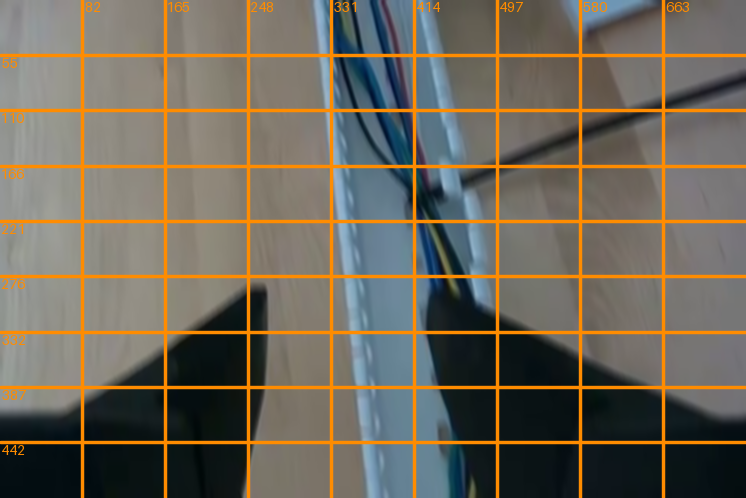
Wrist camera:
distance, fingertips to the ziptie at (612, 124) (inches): 6.9
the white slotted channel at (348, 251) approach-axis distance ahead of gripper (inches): 3.3
